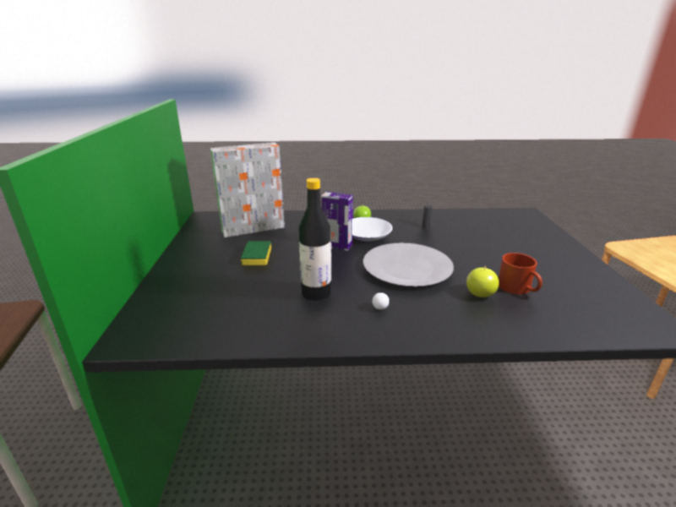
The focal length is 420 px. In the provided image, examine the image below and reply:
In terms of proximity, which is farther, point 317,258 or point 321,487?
point 321,487

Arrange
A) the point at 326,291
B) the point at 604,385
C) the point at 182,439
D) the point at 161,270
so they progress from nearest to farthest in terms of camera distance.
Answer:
1. the point at 326,291
2. the point at 161,270
3. the point at 182,439
4. the point at 604,385

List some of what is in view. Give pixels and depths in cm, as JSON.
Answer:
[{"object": "sponge", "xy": [256, 253], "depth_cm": 122.7}, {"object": "plate", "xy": [408, 264], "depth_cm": 120.8}, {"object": "box", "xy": [339, 218], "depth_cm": 125.8}, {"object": "bowl", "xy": [370, 228], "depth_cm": 143.2}]

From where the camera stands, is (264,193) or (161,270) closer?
(161,270)

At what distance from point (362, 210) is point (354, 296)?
473 millimetres

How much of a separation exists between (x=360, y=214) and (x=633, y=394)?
1.26m

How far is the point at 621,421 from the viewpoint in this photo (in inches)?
58.71

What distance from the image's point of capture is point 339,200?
1.23 metres

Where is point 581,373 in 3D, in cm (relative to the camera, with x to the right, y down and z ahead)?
(99.3, 49.1, 170.2)

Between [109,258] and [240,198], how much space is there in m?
0.48

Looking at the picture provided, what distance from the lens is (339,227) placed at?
1272mm

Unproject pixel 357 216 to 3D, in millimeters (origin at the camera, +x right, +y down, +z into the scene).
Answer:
(70, -129, 1468)

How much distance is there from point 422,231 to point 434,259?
22.7 cm

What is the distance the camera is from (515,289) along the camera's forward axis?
3.521ft

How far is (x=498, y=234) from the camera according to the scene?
4.612 ft

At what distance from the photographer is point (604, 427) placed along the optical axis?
146.9 cm

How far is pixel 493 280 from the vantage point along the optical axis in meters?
1.03

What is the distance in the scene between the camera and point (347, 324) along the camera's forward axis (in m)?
0.96
